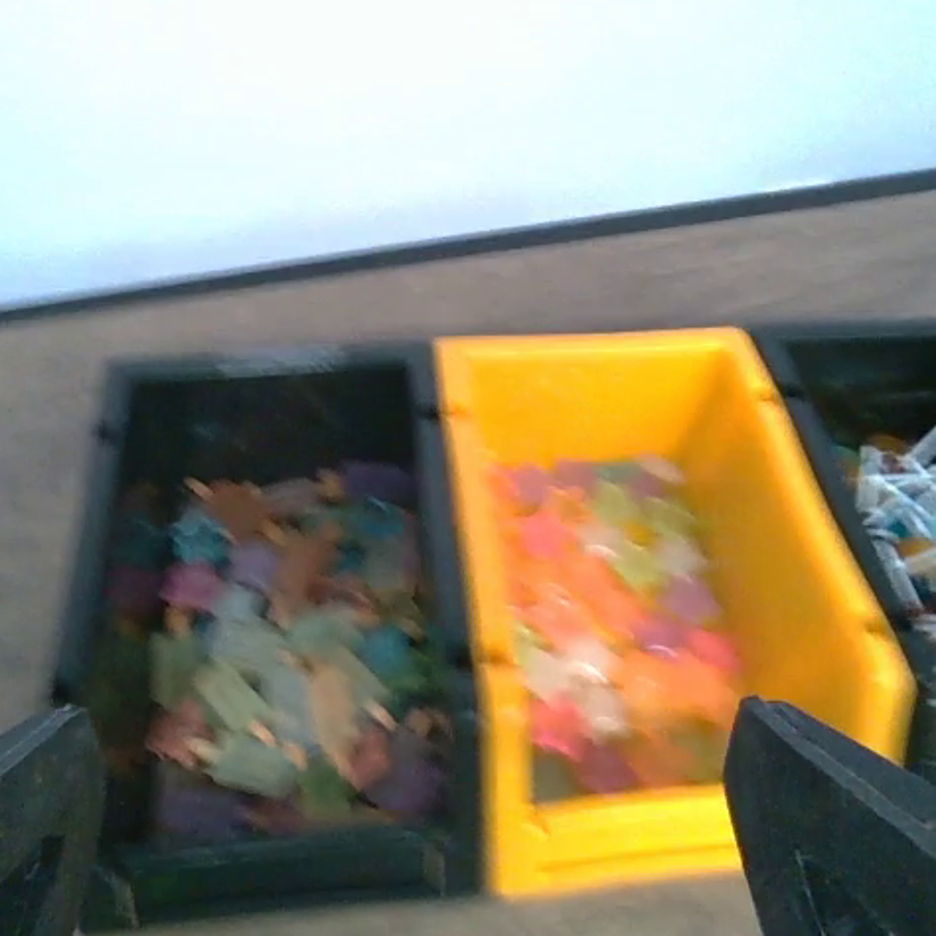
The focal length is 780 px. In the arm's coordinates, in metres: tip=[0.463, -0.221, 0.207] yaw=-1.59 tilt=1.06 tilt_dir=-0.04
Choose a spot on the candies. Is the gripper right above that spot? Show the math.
Candies: at (621, 581)
Going straight down, the gripper lands at: (395, 909)
Offset right in the picture ≈ 0.091 m
Offset up in the picture ≈ 0.119 m
Picture right, in the arm's axes = (cos(yaw), sin(yaw)) = (cos(-1.59), sin(-1.59)) = (-0.019, -1.000)
Picture up, in the arm's axes = (-sin(yaw), cos(yaw)) = (1.000, -0.019)
Move = offset right × picture right + offset up × picture up = 0.091 × (-0.019, -1.000) + 0.119 × (1.000, -0.019) = (0.117, -0.093) m
New position = tip + move = (0.463, -0.221) + (0.117, -0.093) = (0.580, -0.314) m
Length of the move = √(0.117² + (-0.093)²) = 0.149 m
Lined up (within 0.02 m)? 0.149 ≥ 0.02, so no
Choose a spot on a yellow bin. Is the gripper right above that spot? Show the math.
Yellow bin: at (601, 374)
Going straight down, the gripper lands at: (395, 909)
Offset right in the picture ≈ 0.077 m
Offset up in the picture ≈ 0.175 m
Picture right, in the arm's axes = (cos(yaw), sin(yaw)) = (cos(-1.59), sin(-1.59)) = (-0.019, -1.000)
Picture up, in the arm's axes = (-sin(yaw), cos(yaw)) = (1.000, -0.019)
Move = offset right × picture right + offset up × picture up = 0.077 × (-0.019, -1.000) + 0.175 × (1.000, -0.019) = (0.174, -0.080) m
New position = tip + move = (0.463, -0.221) + (0.174, -0.080) = (0.637, -0.301) m
Length of the move = √(0.174² + (-0.080)²) = 0.192 m
Lined up (within 0.02 m)? 0.192 ≥ 0.02, so no
